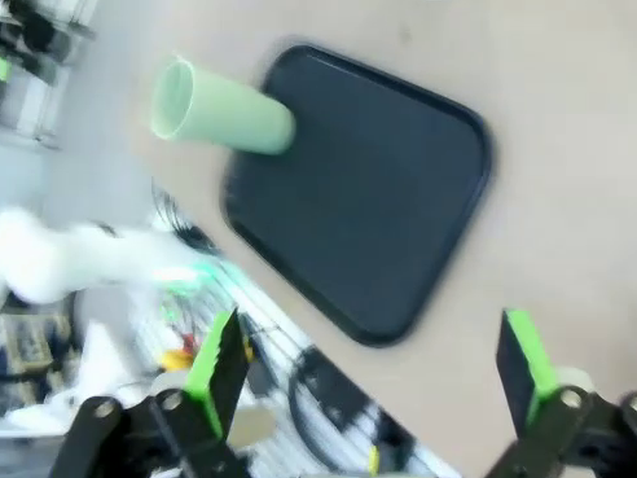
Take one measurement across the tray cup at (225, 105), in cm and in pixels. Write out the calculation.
Real span ≈ 7.3 cm
Edge pixels: (210, 142), (236, 82)
Span in the image = sqrt((236 - 210)^2 + (142 - 82)^2) = 65 px
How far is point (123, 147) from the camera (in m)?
2.602
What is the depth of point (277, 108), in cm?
55.9
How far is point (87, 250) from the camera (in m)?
0.713
